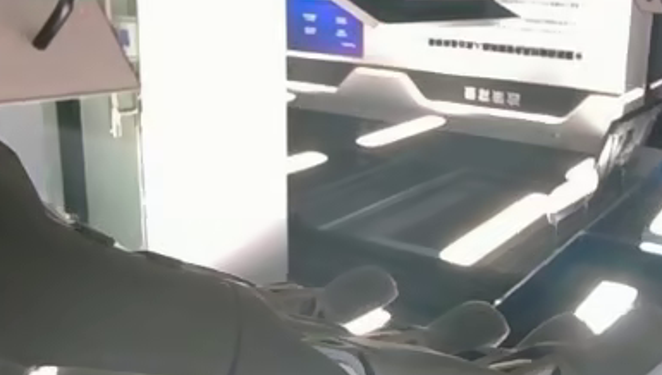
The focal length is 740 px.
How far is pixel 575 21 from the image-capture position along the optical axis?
5701 millimetres

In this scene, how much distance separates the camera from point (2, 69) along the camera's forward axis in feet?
4.185

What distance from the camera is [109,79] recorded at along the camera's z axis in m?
1.384

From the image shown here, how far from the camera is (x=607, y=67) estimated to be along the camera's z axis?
560.0 centimetres

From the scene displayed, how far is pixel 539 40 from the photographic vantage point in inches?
230.58

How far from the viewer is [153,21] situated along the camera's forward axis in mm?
3134

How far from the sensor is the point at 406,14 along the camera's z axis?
119.5 cm

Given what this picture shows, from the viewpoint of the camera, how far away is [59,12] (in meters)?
1.342
